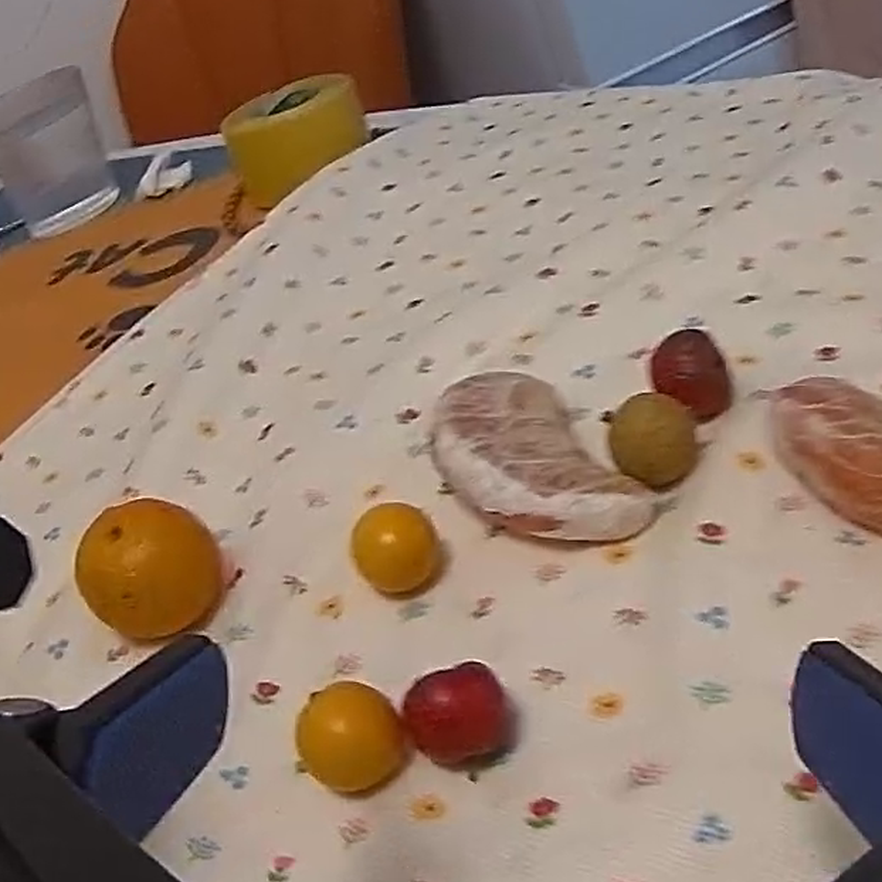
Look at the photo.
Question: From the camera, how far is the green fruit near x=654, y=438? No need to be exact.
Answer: Depth: 0.28 metres.

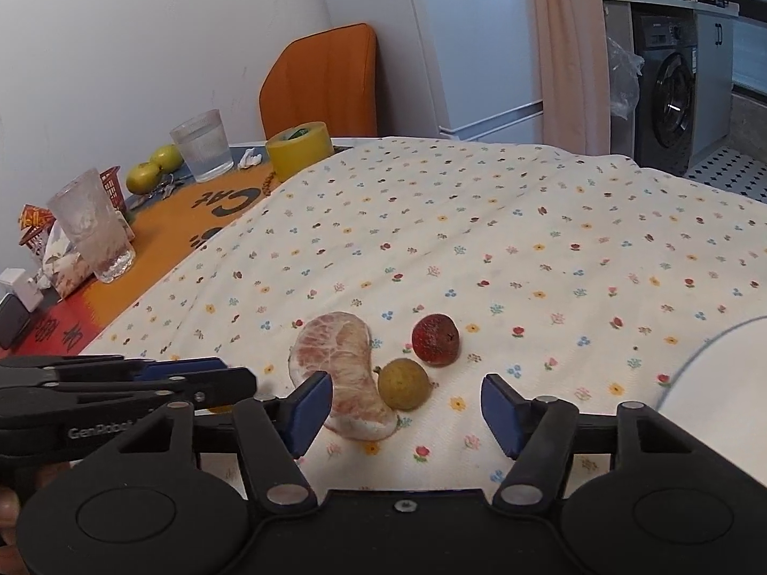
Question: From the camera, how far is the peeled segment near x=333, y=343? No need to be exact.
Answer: Depth: 0.22 metres.

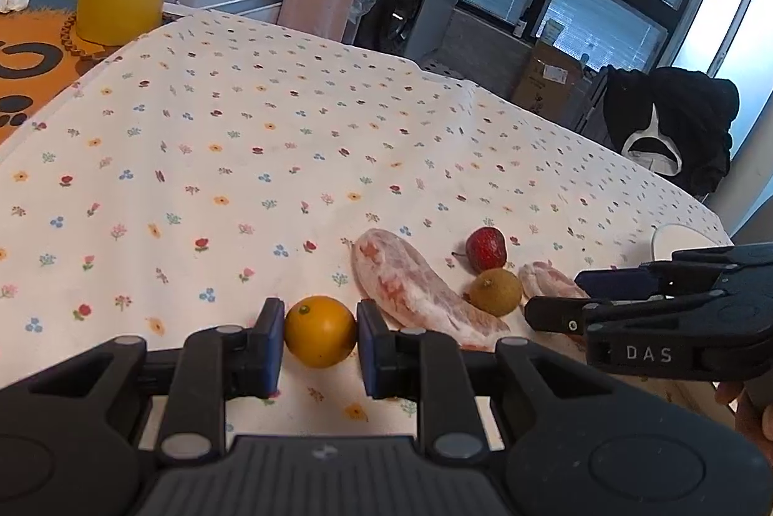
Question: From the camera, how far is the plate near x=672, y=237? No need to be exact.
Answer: Depth: 0.29 metres.

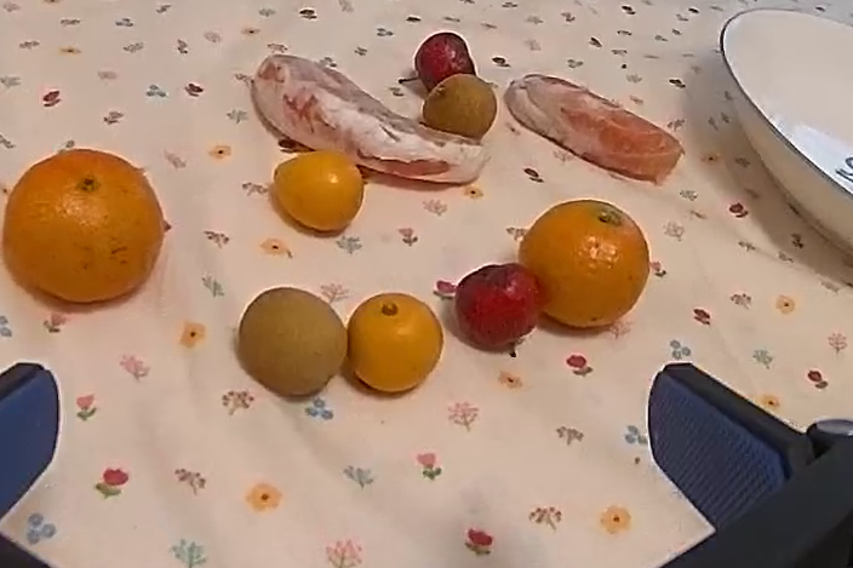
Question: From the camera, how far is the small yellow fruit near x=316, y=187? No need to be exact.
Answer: Depth: 0.27 metres.

